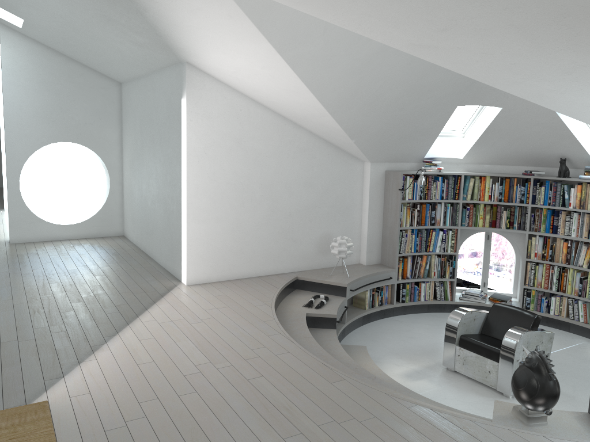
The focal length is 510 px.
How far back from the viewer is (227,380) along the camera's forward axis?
3.79 meters

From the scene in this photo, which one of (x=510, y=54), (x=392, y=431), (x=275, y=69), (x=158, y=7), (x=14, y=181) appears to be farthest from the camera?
(x=14, y=181)

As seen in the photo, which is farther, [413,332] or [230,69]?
[413,332]

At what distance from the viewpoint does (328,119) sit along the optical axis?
581 centimetres

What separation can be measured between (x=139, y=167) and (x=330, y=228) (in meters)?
3.08

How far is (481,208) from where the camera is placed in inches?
288

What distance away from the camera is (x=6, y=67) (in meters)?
7.75

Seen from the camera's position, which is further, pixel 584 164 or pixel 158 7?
pixel 584 164

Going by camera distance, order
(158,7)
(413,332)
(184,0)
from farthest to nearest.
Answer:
(413,332) → (158,7) → (184,0)

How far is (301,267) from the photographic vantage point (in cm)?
692

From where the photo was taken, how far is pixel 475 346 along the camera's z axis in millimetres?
5307

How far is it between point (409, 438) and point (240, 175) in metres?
3.89

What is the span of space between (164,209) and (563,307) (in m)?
5.51

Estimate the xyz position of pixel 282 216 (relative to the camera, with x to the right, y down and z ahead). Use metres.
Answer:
(-0.16, 0.14, 6.67)

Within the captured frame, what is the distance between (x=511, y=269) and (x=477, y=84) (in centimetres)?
1942

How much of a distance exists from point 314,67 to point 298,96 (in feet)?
2.28

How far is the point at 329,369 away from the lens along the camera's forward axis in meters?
4.00

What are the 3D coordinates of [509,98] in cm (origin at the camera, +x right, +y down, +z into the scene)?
(255, -128, 608)

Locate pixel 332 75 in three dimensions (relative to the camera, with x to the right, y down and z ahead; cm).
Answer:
(36, -126, 493)

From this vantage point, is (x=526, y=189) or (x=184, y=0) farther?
(x=526, y=189)

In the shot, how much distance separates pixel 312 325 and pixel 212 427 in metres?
2.73

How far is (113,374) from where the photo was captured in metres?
3.81

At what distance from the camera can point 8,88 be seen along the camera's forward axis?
7.80 m
